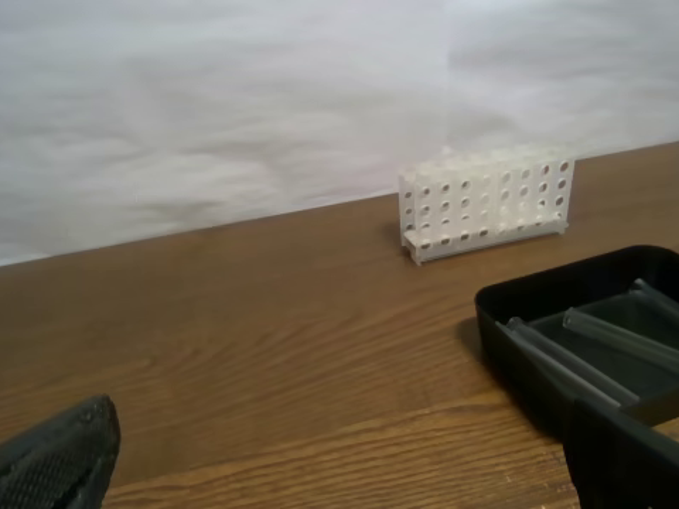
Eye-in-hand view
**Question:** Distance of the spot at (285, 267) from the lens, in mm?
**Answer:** 510 mm.

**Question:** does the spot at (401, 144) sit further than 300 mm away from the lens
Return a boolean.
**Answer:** True

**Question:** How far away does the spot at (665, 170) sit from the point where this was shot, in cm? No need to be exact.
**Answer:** 63 cm.

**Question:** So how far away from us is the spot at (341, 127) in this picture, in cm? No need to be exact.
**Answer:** 60 cm.

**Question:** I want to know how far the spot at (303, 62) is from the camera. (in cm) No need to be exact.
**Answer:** 56 cm.

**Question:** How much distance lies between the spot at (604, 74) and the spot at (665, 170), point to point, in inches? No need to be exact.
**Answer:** 6 in.

